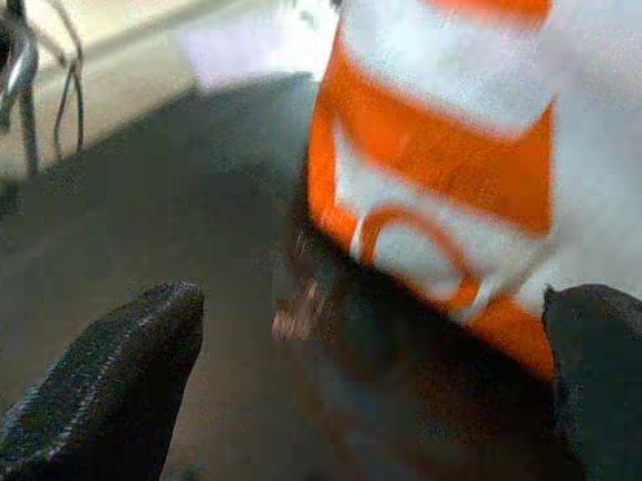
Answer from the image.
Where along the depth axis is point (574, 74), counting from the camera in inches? 5.4 inches
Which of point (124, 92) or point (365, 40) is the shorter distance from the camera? Point (365, 40)
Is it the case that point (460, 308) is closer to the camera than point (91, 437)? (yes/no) No
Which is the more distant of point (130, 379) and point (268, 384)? Point (268, 384)
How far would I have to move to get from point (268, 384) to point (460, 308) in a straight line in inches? 3.4 inches
